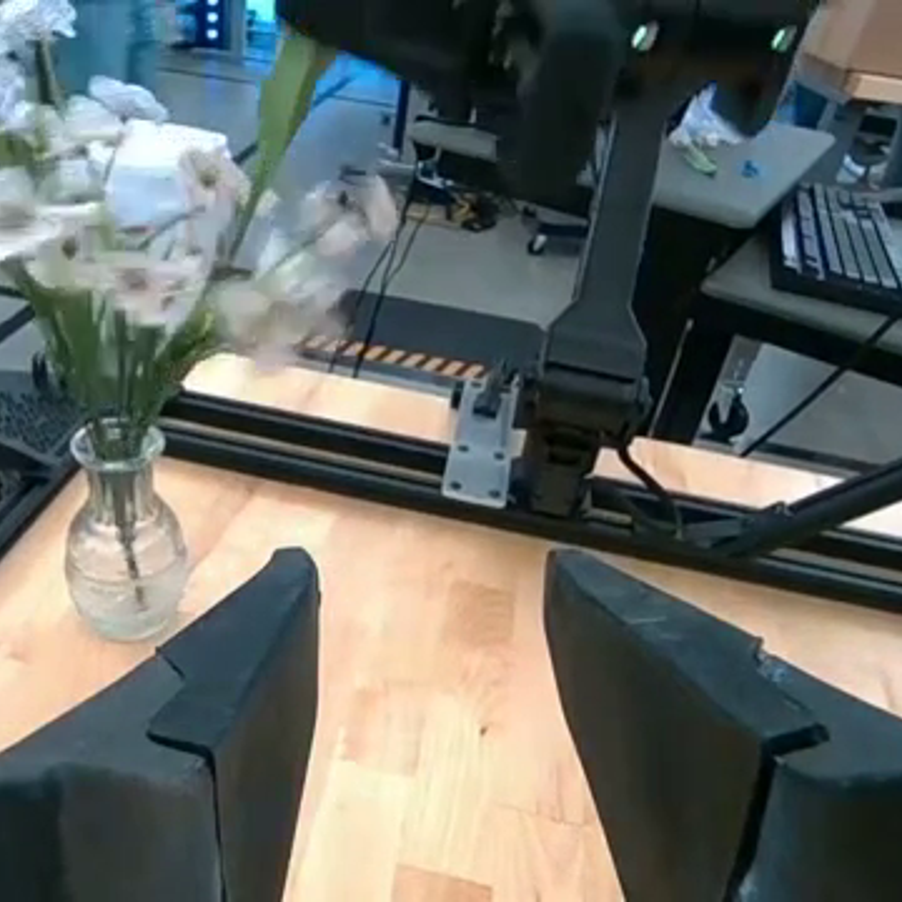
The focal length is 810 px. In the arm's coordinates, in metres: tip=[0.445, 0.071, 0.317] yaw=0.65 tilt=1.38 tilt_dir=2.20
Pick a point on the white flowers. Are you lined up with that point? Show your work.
White flowers: at (93, 186)
Going straight down, the gripper lands: below the image
Gap right in the image ≈ -0.118 m
Gap up in the image ≈ 0.249 m
Image right, in the arm's axes = (cos(yaw), sin(yaw)) = (cos(0.65), sin(0.65)) = (0.796, 0.605)
Image up, in the arm's axes = (-sin(yaw), cos(yaw)) = (-0.605, 0.796)
Move = gap right · image right + gap up · image up = -0.118 · (0.796, 0.605) + 0.249 · (-0.605, 0.796) = (-0.245, 0.127) m
New position = tip + move = (0.445, 0.071) + (-0.245, 0.127) = (0.200, 0.198) m
Distance to move = √((-0.245)² + 0.127²) = 0.276 m
Lined up (within 0.02 m)? 0.276 ≥ 0.02, so no
